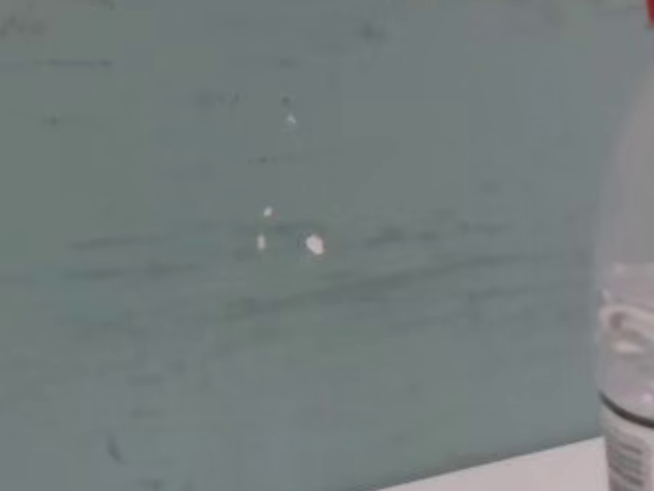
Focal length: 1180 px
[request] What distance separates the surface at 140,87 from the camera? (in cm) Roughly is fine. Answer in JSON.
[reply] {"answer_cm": 50}
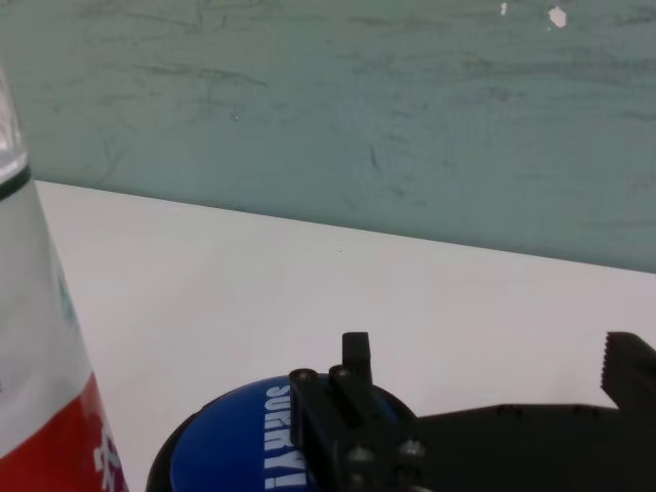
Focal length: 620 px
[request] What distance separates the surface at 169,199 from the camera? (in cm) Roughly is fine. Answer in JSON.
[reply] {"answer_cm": 51}
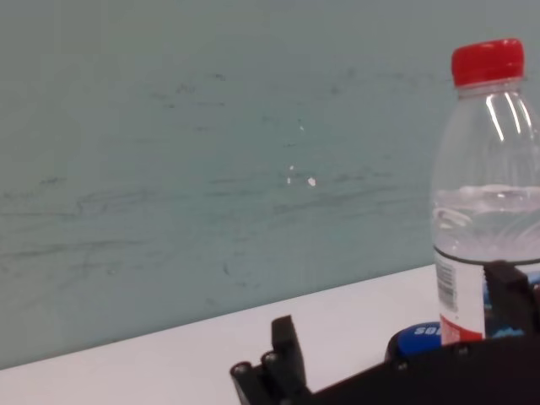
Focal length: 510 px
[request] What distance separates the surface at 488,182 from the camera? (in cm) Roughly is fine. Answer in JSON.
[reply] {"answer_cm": 24}
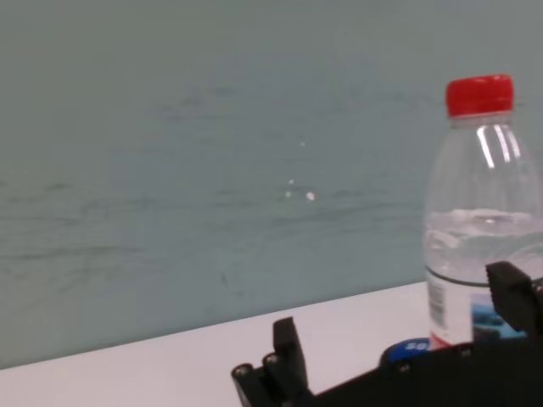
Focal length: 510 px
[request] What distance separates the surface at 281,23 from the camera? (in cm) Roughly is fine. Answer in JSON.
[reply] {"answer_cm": 51}
